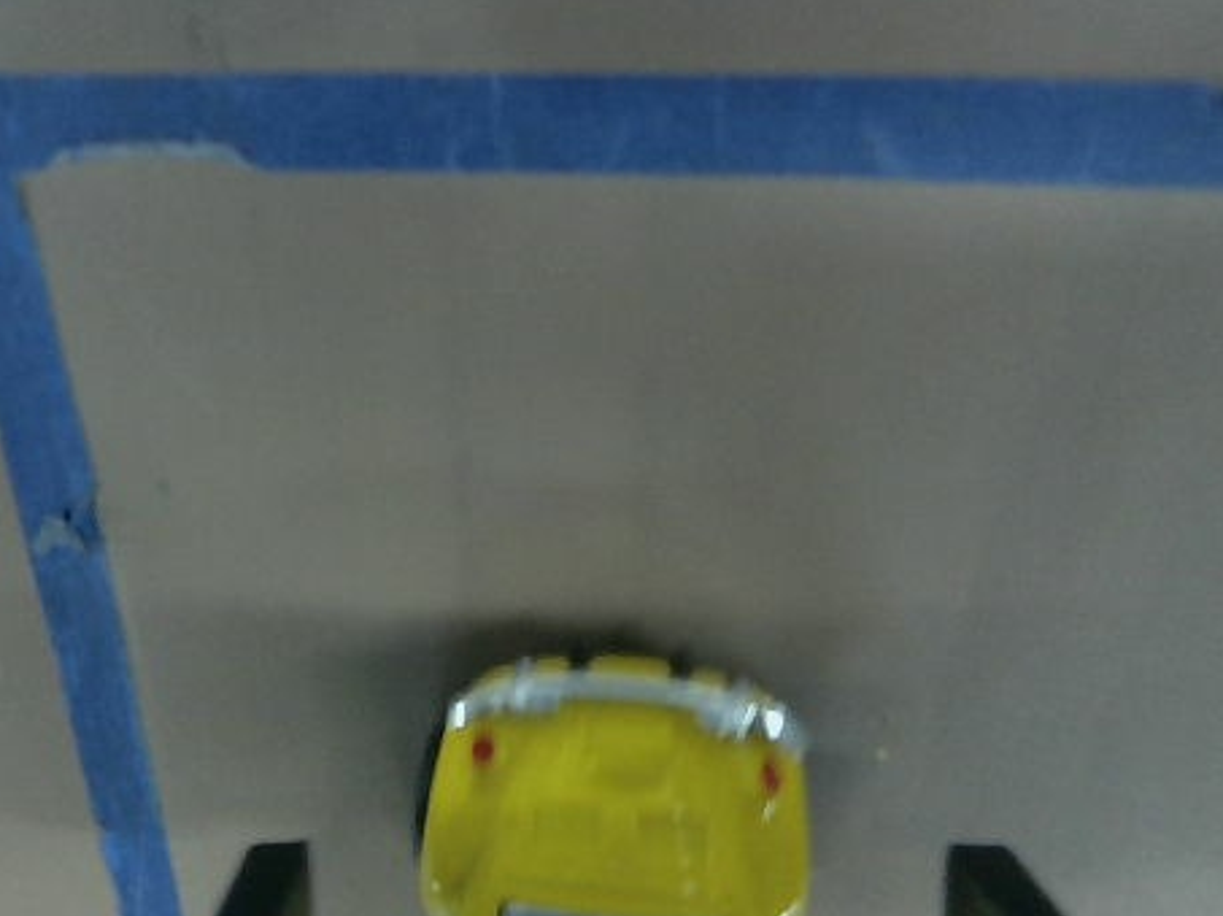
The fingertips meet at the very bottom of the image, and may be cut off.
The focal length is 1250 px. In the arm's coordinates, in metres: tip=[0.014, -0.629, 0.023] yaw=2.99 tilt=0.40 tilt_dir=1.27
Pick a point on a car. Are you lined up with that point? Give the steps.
Car: pixel (614, 798)
Going straight down, the gripper lands at: (619, 893)
Offset right in the picture ~ -0.001 m
Offset up in the picture ~ 0.019 m
Picture right, in the arm's axes = (cos(yaw), sin(yaw)) = (cos(2.99), sin(2.99)) = (-0.989, 0.151)
Picture up, in the arm's axes = (-sin(yaw), cos(yaw)) = (-0.151, -0.989)
Move = offset right * picture right + offset up * picture up = -0.001 * (-0.989, 0.151) + 0.019 * (-0.151, -0.989) = (-0.002, -0.019) m
Target = tip + move = (0.014, -0.629) + (-0.002, -0.019) = (0.012, -0.648) m
Distance to move = sqrt((-0.002)**2 + (-0.019)**2) = 0.019 m
Lined up (within 0.02 m)? 0.019 < 0.02, so yes
